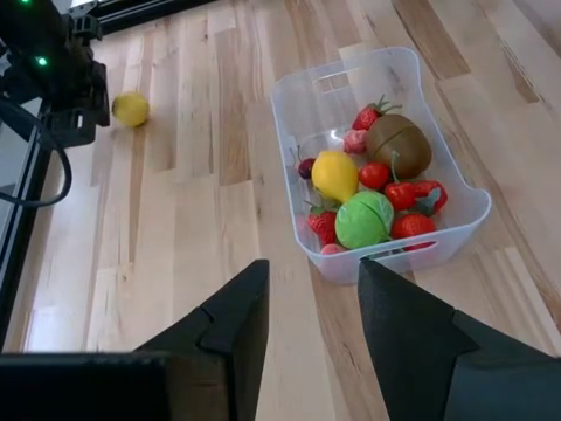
**Estimate the extra distance from the camera to the point at 457,336 compared with the point at 32,392. Use cm. A rough figure will do.**
3

**Estimate the extra distance from the camera to the point at 146,84 compared with the point at 491,367. Use cm. A rough figure will do.**
49

**Estimate the extra distance from the camera to the point at 514,335 compared with the point at 457,339. Use cm. A rough figure will do.**
22

**Checking: how far is the point at 116,184 from my camera right now? Use cm. A rough figure will do.**
45

